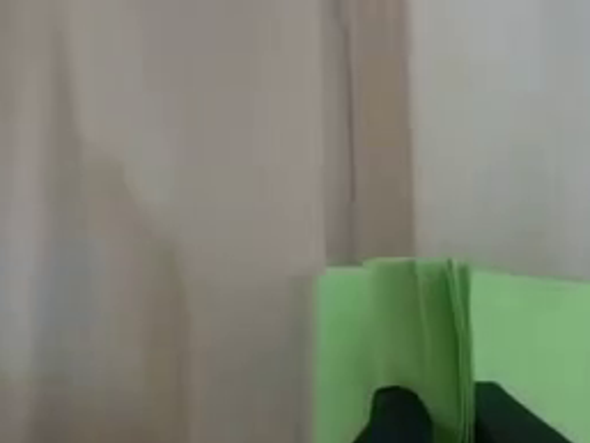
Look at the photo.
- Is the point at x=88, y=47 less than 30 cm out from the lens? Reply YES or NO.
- YES
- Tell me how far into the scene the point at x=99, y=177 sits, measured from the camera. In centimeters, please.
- 12.8 cm
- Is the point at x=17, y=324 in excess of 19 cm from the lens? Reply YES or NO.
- NO
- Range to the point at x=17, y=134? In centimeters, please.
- 12.8 cm
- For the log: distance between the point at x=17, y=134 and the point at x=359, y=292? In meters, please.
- 0.062 m
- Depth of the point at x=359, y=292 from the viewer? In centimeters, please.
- 12.6 cm
